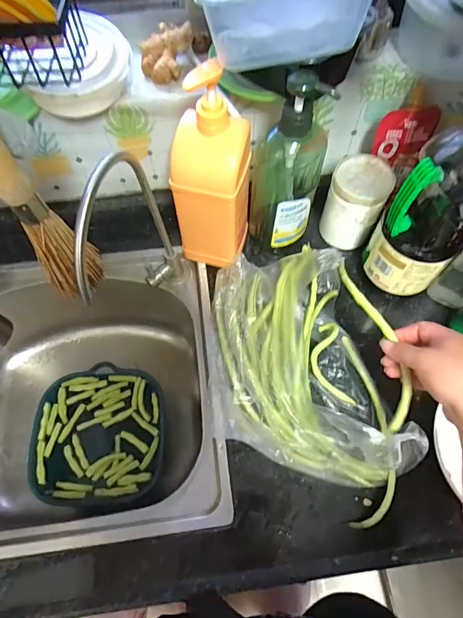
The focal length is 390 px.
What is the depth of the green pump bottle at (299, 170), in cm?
51.4
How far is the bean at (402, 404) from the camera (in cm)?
45.5
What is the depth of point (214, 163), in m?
0.465
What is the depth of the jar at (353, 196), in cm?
59.6
